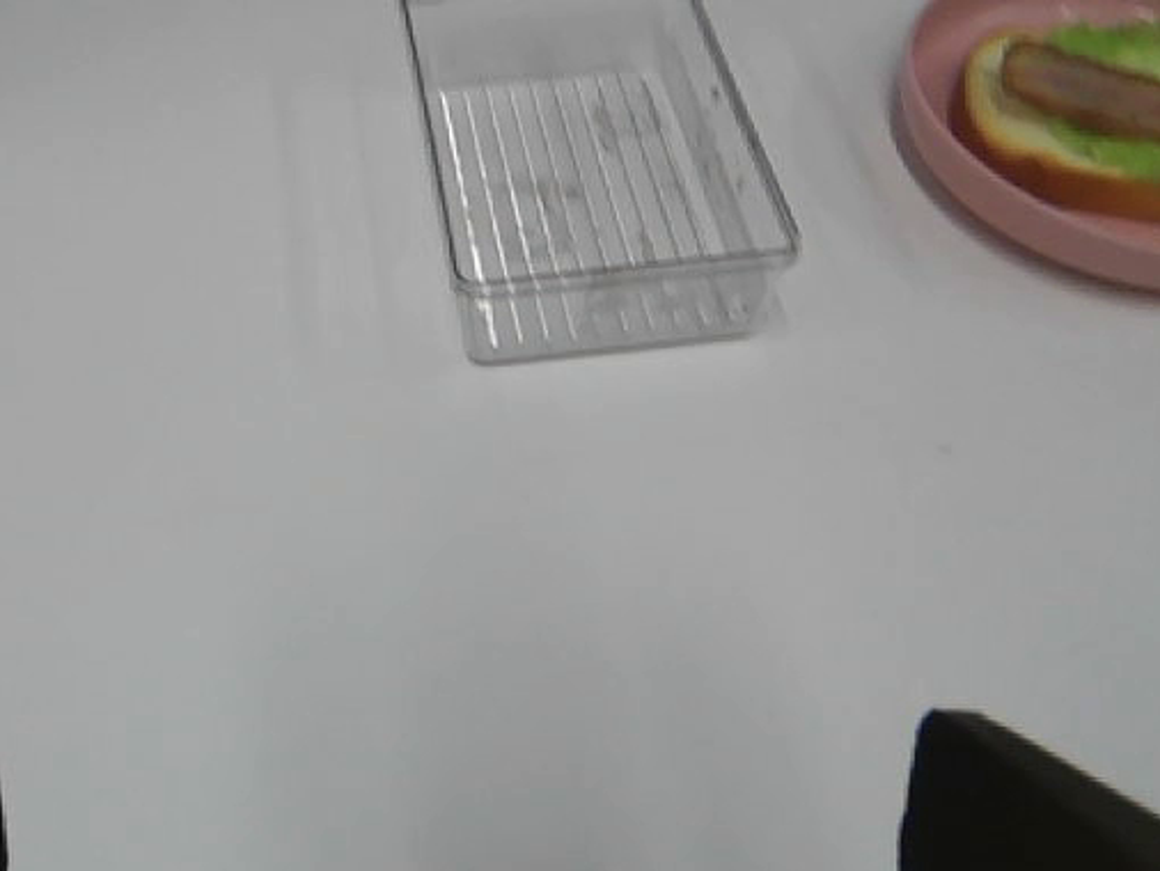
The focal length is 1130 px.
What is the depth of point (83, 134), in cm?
53.6
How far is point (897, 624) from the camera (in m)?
0.391
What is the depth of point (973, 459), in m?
0.430
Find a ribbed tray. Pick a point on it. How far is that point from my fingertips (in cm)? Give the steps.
Where the fingertips would meet: pixel (451, 796), depth ≈ 12.1 cm
Ribbed tray: pixel (606, 175), depth ≈ 51.9 cm
Ahead = object depth - fingertip depth = 51.9 - 12.1 = 39.8 cm
Right of the fingertips ≈ 7.0 cm
Down from the fingertips ≈ -18.0 cm
Straight-line distance = √(ahead² + right² + down²) = √(39.8² + 7.0² + (-18.0)²) = 44.2 cm
